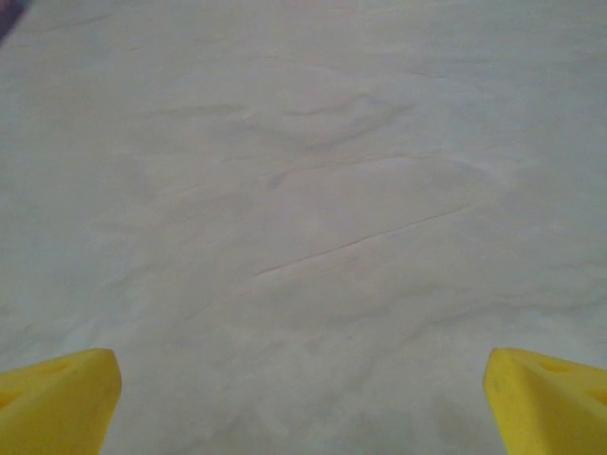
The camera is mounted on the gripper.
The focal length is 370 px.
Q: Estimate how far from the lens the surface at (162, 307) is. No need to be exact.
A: I'd say 16 cm.
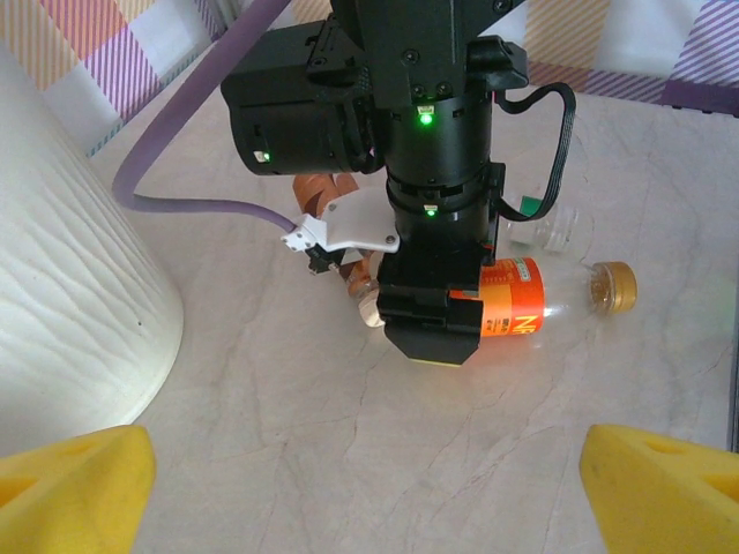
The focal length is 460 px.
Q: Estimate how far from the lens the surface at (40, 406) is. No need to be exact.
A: I'd say 30 cm.
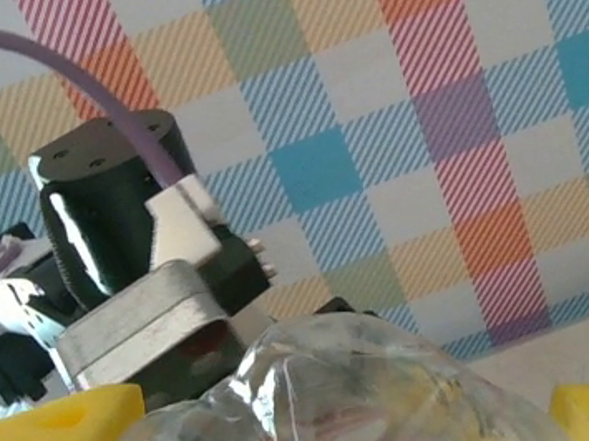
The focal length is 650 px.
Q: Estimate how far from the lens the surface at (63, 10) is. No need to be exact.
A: I'd say 67 cm.
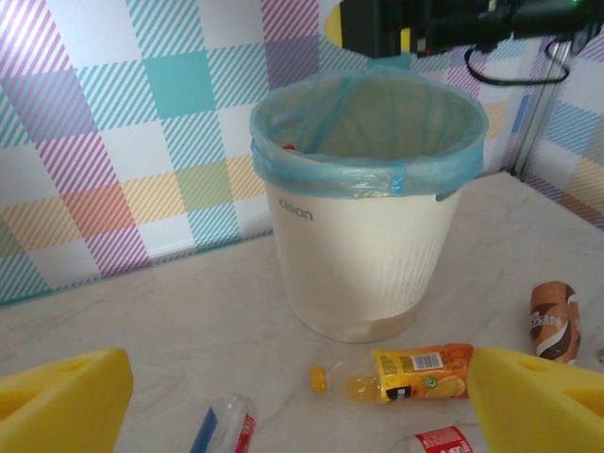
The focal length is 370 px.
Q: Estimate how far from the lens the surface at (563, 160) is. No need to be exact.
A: I'd say 80 cm.
